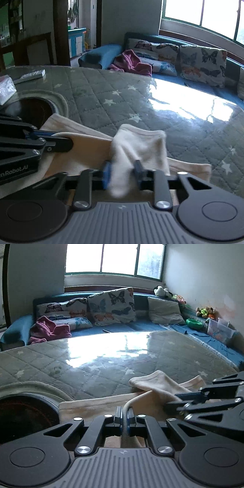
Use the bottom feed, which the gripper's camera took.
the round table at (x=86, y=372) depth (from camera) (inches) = 11.2
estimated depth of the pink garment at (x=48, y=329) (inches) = 44.4
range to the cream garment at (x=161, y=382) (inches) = 9.9
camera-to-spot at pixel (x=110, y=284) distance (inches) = 88.4
